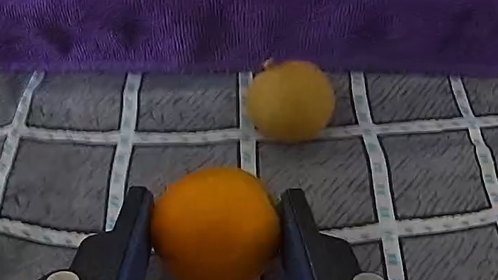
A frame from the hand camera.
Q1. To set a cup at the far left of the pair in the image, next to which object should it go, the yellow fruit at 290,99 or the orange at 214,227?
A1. The orange.

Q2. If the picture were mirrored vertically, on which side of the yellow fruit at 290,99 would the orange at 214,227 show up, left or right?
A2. Left.

